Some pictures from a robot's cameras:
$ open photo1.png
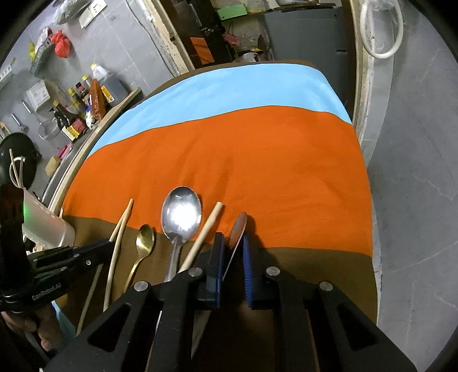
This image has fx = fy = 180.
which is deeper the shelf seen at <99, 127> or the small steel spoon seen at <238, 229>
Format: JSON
{"result": "shelf"}
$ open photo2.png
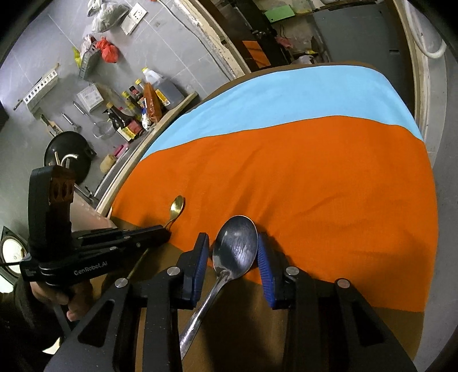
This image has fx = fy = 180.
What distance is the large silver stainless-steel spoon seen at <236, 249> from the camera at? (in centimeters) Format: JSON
{"result_cm": 11.6}
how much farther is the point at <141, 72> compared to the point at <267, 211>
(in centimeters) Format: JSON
{"result_cm": 52.9}
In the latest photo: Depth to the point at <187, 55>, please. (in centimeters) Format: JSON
{"result_cm": 53.6}
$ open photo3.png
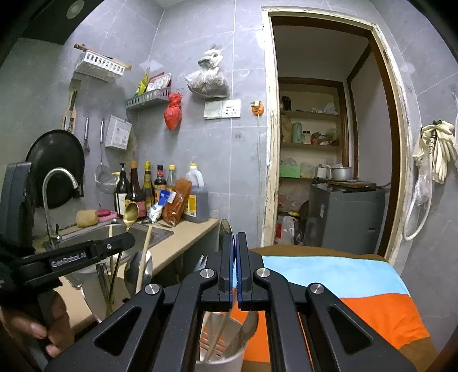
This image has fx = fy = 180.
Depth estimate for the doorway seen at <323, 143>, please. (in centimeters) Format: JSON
{"result_cm": 176.4}
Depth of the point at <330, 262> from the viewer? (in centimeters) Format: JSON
{"result_cm": 37.3}
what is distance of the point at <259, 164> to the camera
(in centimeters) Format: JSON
{"result_cm": 73.5}
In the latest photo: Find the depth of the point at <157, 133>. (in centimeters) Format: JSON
{"result_cm": 85.3}
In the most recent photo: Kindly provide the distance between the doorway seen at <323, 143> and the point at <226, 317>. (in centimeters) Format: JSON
{"result_cm": 207.7}
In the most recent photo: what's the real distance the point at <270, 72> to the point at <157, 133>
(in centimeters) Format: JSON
{"result_cm": 65.4}
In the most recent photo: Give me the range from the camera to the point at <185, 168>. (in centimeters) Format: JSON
{"result_cm": 82.9}
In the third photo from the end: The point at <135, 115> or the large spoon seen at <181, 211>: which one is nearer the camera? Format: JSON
{"result": "large spoon seen at <181, 211>"}
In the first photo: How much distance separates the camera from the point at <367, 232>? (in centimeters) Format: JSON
{"result_cm": 10.3}
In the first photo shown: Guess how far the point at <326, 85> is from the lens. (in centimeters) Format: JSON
{"result_cm": 20.1}
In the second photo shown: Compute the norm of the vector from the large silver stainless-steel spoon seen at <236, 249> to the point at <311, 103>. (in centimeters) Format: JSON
{"result_cm": 17.5}
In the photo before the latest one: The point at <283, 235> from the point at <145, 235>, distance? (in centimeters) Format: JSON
{"result_cm": 13.1}
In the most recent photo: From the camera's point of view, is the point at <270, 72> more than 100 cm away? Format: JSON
{"result": false}
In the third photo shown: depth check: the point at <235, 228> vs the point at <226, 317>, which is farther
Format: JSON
{"result": "point at <235, 228>"}
